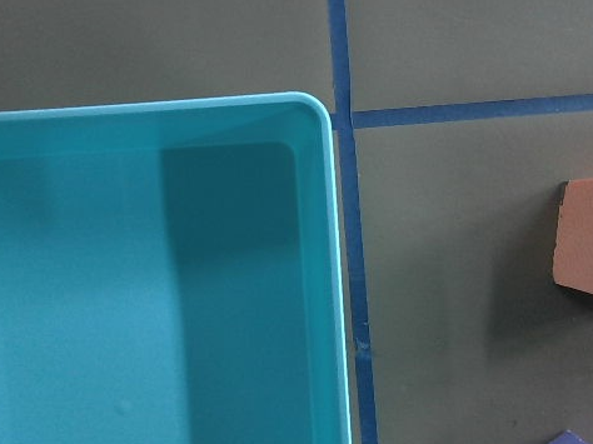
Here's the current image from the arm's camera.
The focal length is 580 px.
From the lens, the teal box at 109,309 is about 34.2 cm away.
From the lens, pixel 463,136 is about 34.8 cm away.
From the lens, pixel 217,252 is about 34.3 cm away.
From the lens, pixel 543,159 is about 35.0 cm away.
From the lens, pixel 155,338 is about 34.4 cm away.
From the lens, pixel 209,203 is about 34.2 cm away.
